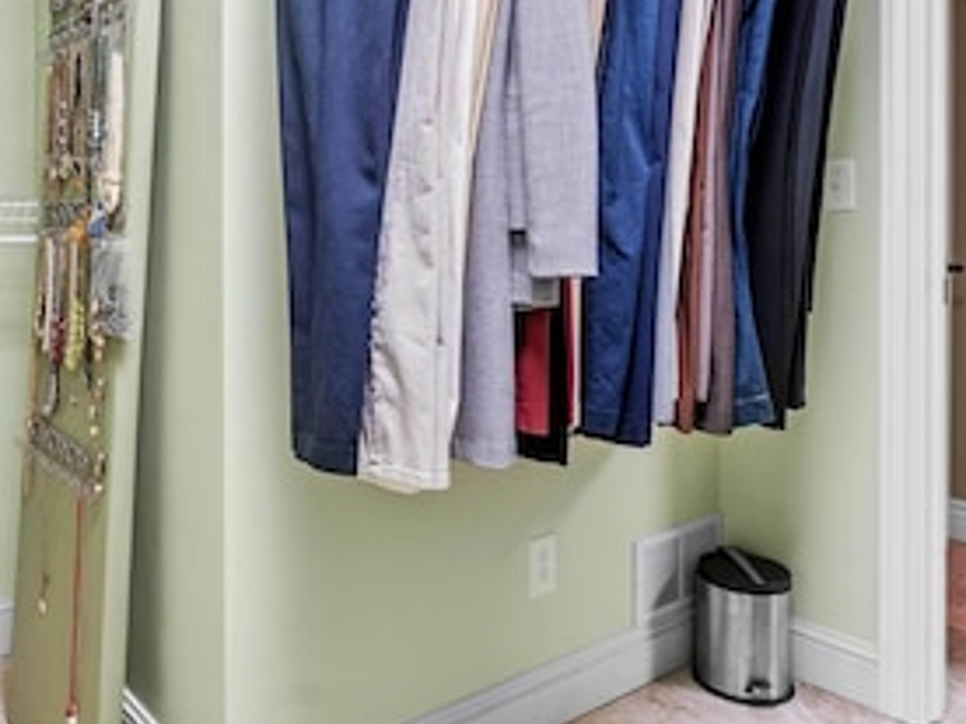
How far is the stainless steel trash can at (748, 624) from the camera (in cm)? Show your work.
Endpoints: (743, 548), (743, 703)
Physical span ≈ 35.3 cm
Apparent span = 703 − 548 = 155 px
Focal length ≈ 900 px
Distance = focal length × physical span / apparent span = 900 × 35.3 / 155 = 205.0 cm
